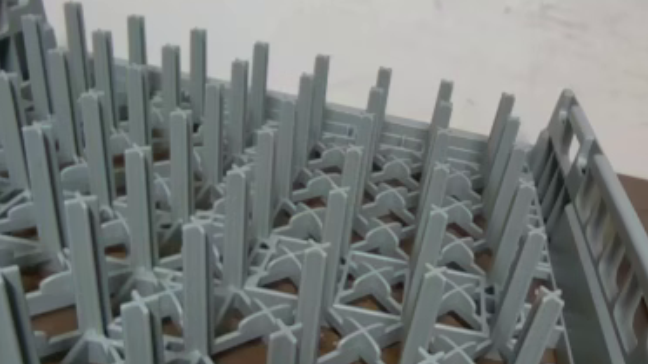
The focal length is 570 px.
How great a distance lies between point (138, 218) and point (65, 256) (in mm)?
54

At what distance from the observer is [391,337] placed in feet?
1.048

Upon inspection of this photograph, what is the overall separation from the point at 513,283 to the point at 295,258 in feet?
0.441

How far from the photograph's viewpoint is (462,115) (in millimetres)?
594

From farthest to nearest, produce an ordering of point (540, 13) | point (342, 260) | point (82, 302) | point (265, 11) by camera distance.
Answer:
point (265, 11) > point (540, 13) > point (342, 260) > point (82, 302)

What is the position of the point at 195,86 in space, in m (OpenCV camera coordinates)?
(-0.106, -0.080, 0.505)

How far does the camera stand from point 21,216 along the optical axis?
0.373 meters

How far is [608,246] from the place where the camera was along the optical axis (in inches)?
12.00

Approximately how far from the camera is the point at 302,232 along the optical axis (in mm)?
401

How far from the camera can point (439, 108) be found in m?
0.478

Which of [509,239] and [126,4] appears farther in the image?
[126,4]

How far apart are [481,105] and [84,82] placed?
0.369m

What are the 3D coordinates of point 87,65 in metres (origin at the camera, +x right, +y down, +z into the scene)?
(-0.193, -0.096, 0.508)

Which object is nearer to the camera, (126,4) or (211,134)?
(211,134)

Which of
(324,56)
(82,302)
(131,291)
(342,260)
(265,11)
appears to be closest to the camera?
(82,302)

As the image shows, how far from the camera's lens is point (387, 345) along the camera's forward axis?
0.320m

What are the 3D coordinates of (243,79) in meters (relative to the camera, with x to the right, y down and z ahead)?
(-0.065, -0.085, 0.491)

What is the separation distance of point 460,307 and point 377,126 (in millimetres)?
203

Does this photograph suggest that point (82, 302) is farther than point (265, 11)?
No

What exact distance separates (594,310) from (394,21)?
0.366m

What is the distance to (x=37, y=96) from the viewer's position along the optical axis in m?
0.478

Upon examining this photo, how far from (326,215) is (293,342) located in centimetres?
18.5

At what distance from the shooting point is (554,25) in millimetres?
535
